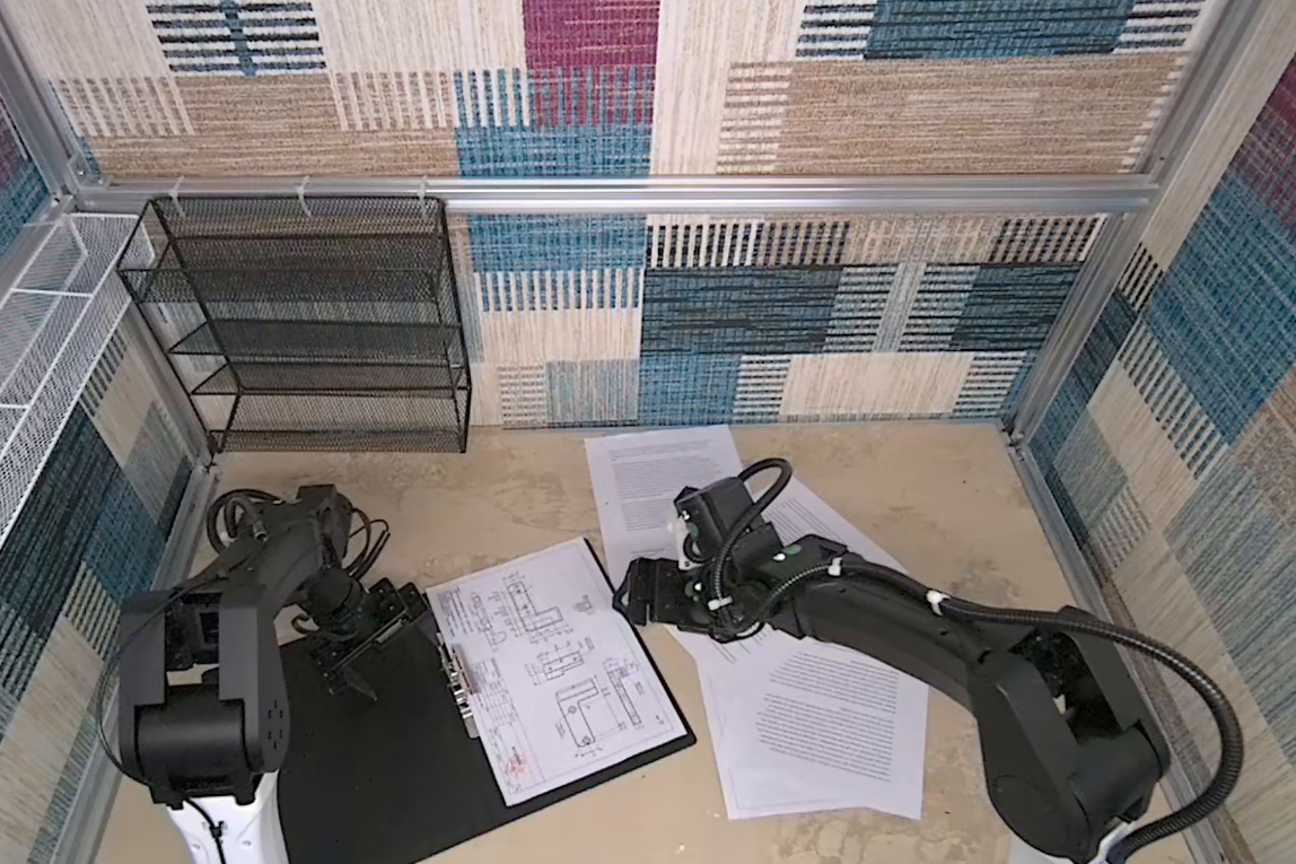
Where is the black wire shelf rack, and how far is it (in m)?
(292, 325), 1.131 m
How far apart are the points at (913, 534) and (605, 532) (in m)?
0.404
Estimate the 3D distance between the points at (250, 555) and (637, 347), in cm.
66.7
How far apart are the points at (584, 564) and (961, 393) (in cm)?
61.6
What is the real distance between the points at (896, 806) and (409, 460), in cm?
75.9
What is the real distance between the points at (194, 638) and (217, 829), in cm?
12.9
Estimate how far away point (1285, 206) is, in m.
0.796
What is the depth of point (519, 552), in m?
1.096
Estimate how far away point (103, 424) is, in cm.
103.2
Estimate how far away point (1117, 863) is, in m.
0.540
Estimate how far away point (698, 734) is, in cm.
94.2
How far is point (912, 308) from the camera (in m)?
1.131
